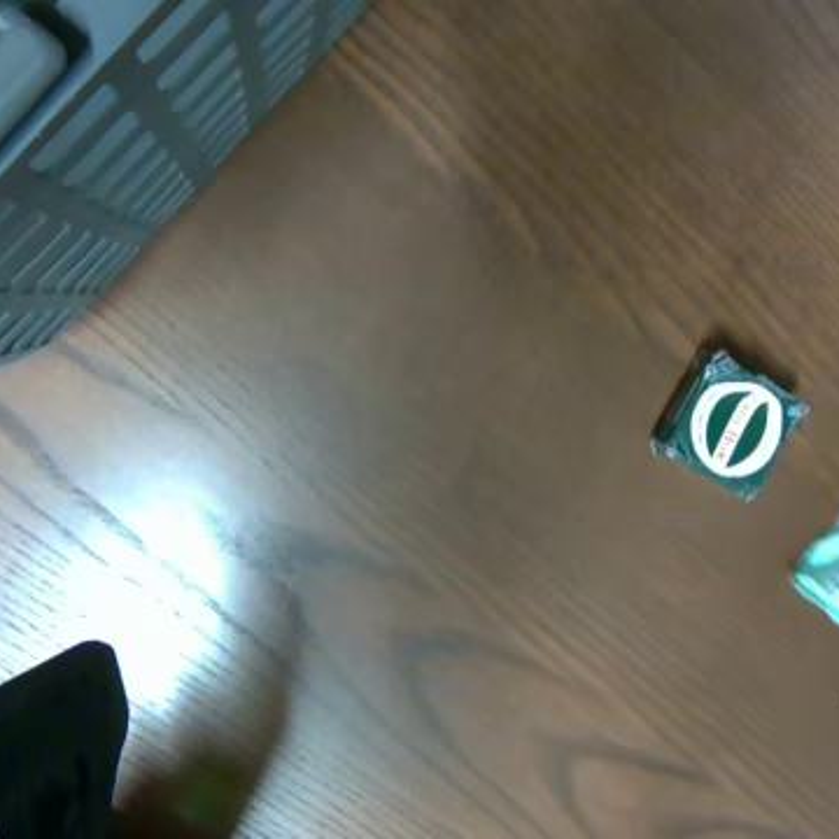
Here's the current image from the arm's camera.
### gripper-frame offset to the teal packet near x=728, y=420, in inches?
Shift 5.3 inches right, 4.3 inches down and 11.8 inches forward.

